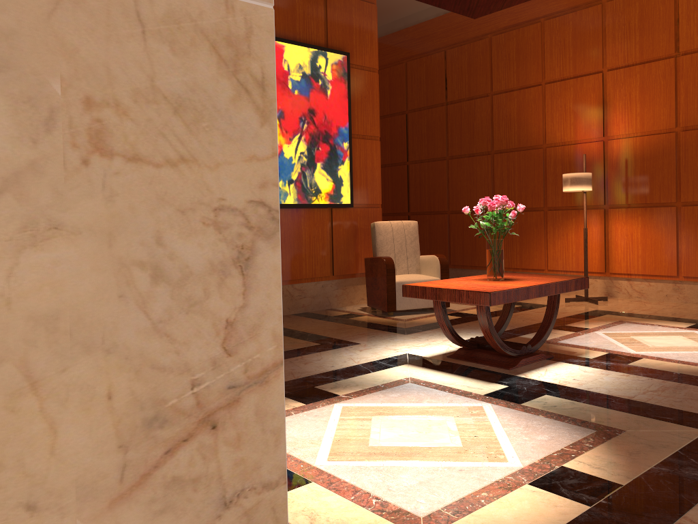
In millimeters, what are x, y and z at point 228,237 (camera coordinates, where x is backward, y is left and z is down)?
(-586, 117, -1)

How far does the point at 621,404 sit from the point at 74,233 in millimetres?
3177

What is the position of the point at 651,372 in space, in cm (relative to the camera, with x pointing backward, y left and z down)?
(-372, -186, 83)

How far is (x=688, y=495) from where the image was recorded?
2.08m

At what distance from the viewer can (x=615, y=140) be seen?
7007 millimetres

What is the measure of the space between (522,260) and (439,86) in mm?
2895

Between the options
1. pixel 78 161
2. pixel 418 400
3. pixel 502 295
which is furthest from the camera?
pixel 502 295

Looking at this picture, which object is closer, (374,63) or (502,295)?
(502,295)

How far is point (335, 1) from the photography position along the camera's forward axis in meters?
6.75

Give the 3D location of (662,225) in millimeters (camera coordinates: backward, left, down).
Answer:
(-6650, -3448, -136)

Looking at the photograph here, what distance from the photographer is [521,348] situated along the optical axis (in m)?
4.01

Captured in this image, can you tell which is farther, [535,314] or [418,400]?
[535,314]

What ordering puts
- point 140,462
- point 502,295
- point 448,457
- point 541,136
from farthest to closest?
point 541,136 → point 502,295 → point 448,457 → point 140,462

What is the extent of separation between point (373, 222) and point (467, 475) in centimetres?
497

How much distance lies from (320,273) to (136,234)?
20.1ft

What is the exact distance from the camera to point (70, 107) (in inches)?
19.4

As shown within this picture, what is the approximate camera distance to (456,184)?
8812 millimetres

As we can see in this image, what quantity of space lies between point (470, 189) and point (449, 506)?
691cm

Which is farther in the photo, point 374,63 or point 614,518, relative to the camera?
point 374,63

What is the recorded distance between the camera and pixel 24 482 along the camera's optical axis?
0.47m

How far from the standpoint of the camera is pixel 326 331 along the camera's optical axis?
210 inches

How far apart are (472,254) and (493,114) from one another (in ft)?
6.43

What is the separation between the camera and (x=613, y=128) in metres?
7.03
